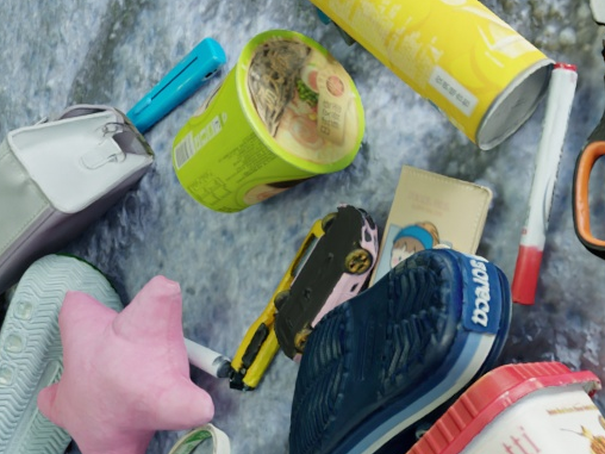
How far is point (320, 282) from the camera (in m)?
0.754
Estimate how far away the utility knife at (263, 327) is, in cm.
82.4
